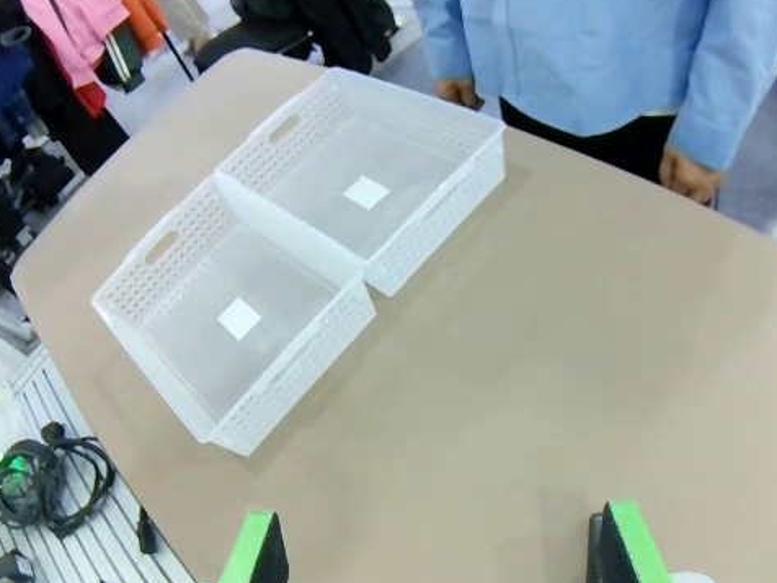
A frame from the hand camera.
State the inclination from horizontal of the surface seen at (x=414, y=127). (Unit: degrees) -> 78
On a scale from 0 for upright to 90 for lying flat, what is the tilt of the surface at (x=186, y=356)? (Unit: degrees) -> 88
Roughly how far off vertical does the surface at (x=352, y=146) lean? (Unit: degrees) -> 89
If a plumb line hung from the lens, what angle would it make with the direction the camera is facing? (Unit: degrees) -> 39
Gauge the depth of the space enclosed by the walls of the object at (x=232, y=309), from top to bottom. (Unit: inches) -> 3
